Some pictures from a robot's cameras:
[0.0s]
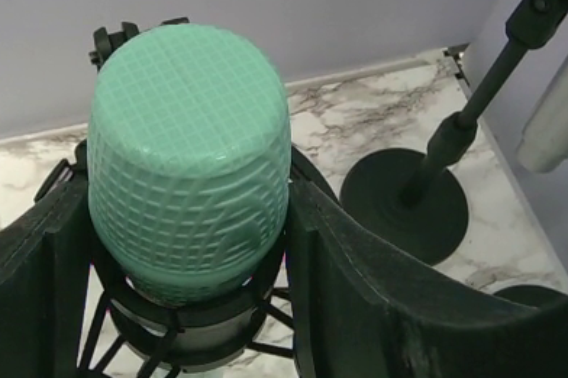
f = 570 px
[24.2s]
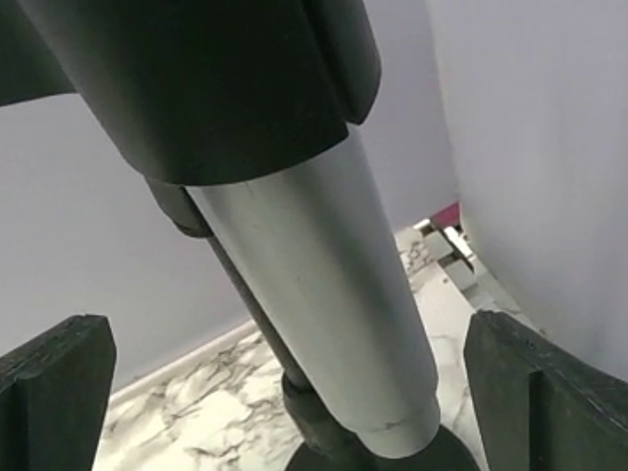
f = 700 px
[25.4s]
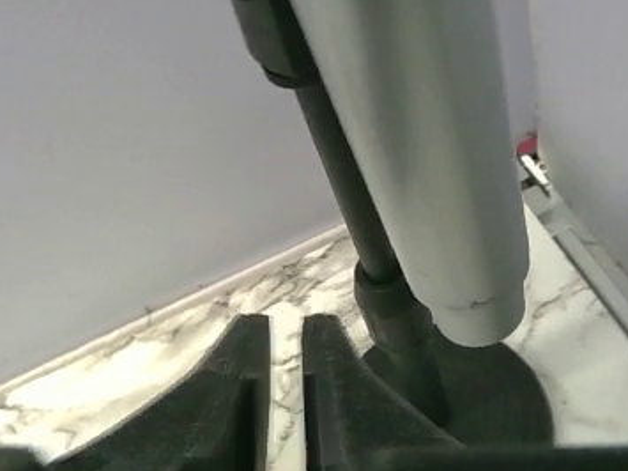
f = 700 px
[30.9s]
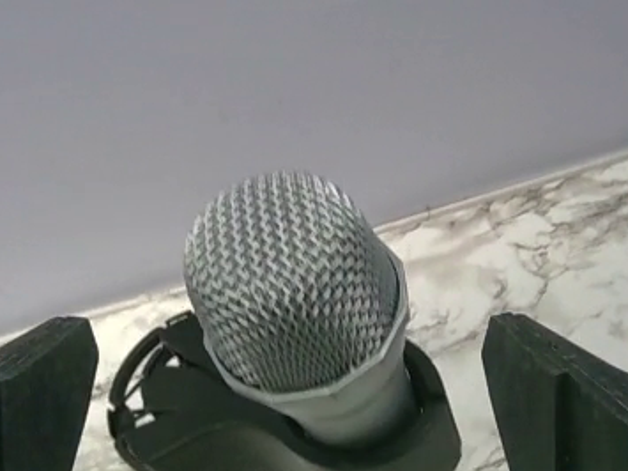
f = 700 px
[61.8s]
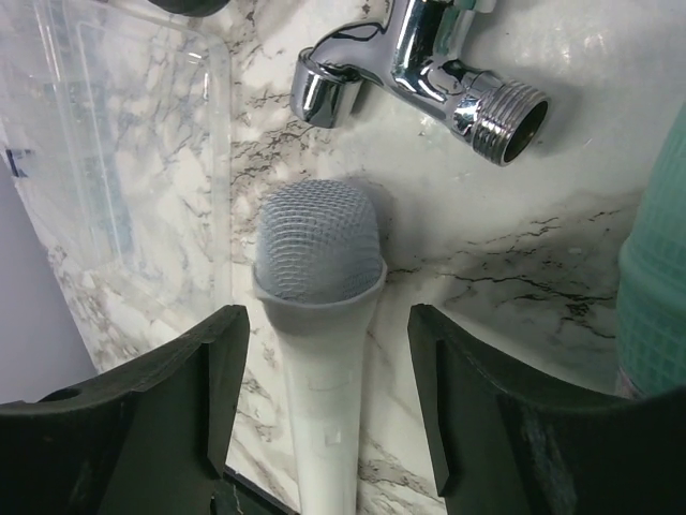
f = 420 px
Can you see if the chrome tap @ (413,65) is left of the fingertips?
No

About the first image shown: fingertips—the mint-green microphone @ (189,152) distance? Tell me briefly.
approx 5.7 centimeters

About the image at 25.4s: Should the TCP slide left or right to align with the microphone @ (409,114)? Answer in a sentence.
It's right for the microphone @ (409,114).

